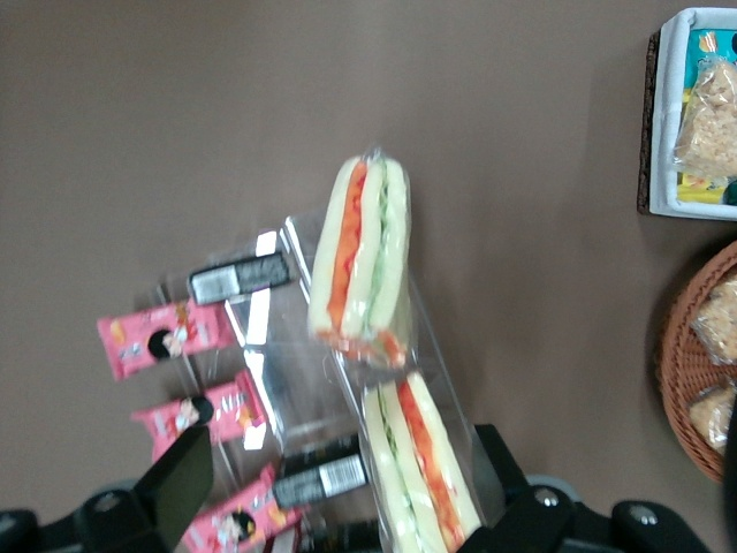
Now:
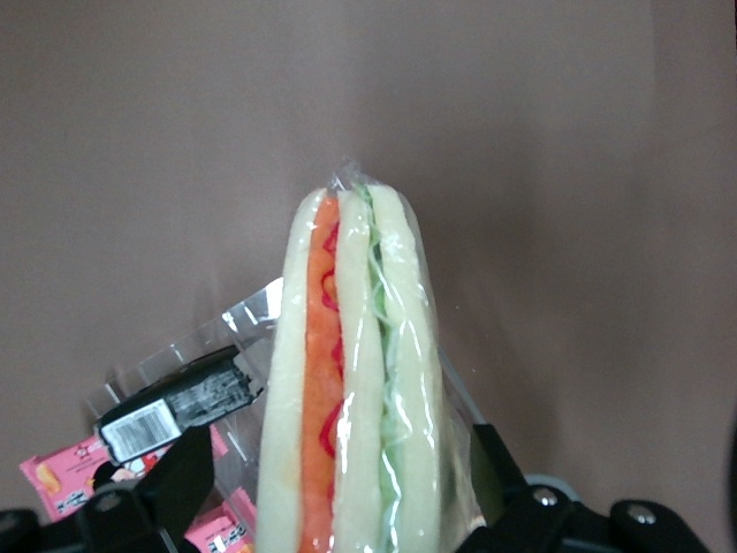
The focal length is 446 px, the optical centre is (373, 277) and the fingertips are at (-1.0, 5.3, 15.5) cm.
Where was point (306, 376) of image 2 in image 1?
[340, 238]
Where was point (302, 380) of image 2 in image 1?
[337, 239]
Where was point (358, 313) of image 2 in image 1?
[374, 214]
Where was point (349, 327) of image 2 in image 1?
[365, 221]
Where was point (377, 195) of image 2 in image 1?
[389, 165]
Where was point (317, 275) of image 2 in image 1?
[351, 196]
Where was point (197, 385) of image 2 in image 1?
[256, 265]
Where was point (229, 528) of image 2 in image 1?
[237, 393]
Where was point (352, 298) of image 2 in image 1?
[372, 206]
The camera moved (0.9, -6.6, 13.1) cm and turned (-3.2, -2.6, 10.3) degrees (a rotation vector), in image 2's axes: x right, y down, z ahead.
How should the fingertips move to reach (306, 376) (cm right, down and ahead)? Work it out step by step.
In image 1: (340, 238)
Lens distortion: small
Without the rotation = (340, 238) rotated by (3.2, 2.6, -10.3) degrees = (351, 218)
Shift in y = 218 - 376 = -158 px
Pixels from centre = 218 - 277 = -59 px
Depth = (focal length × move down - pixels from centre × move ahead) / shift = (446 × (-6.6) - (-59) × 13.1) / (-158) = (-2943.6 - (-772.9)) / (-158) = -2170.7 / (-158) = 13.7 cm
Right of the camera = (x - centre x) × depth / focal length = (306 - 373) × 13.7 / 446 = -2.1 cm
Down from the camera = (y - centre y) × depth / focal length = (376 - 277) × 13.7 / 446 = 3.0 cm
Offset = (right, down, depth) - fingertips = (-2.1, 3.0, 13.7) - (-1.0, 5.3, 15.5) = (-1.1, -2.3, -1.8) cm
Would closing now pinch that exact spot? no
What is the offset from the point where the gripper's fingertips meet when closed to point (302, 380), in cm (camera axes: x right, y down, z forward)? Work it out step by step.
In image 1: (337, 239)
Lens distortion: small
Without the rotation = (337, 239) rotated by (3.2, 2.6, -10.3) degrees = (349, 219)
Shift in y = 219 - 380 = -161 px
Pixels from centre = 219 - 277 = -58 px
Depth = (focal length × move down - pixels from centre × move ahead) / shift = (446 × (-6.6) - (-58) × 13.1) / (-161) = (-2943.6 - (-759.8)) / (-161) = -2183.8 / (-161) = 13.6 cm
Right of the camera = (x - centre x) × depth / focal length = (302 - 373) × 13.6 / 446 = -2.2 cm
Down from the camera = (y - centre y) × depth / focal length = (380 - 277) × 13.6 / 446 = 3.1 cm
Offset = (right, down, depth) - fingertips = (-2.2, 3.1, 13.6) - (-1.0, 5.3, 15.5) = (-1.2, -2.2, -1.9) cm
Would closing now pinch that exact spot? no
